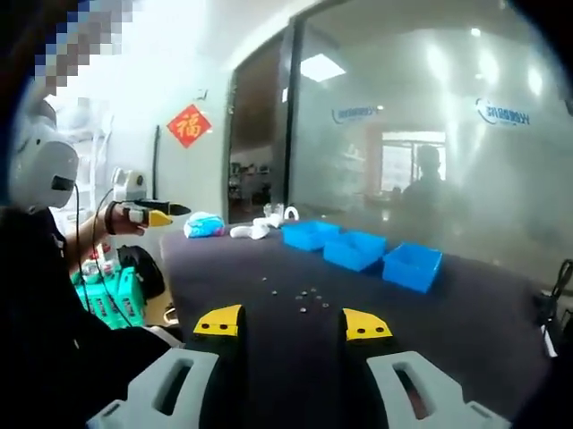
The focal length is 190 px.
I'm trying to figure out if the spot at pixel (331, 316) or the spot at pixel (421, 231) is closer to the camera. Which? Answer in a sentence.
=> It looks like the spot at pixel (331, 316) is nearer.
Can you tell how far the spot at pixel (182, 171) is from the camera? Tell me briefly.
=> 148.5 cm.
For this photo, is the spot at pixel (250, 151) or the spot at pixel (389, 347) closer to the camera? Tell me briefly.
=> The spot at pixel (389, 347), by the look of it.
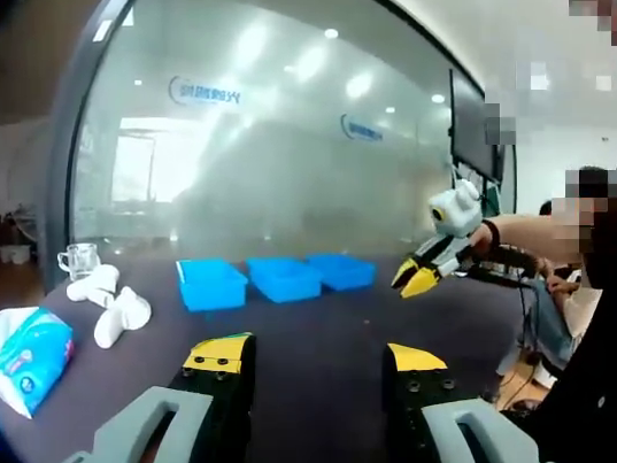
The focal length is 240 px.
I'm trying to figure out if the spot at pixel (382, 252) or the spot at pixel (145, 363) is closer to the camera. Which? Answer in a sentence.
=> It looks like the spot at pixel (145, 363) is nearer.
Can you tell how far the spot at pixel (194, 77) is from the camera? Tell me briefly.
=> 60.7 cm.
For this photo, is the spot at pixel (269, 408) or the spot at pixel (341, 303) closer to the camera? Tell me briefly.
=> The spot at pixel (269, 408), by the look of it.
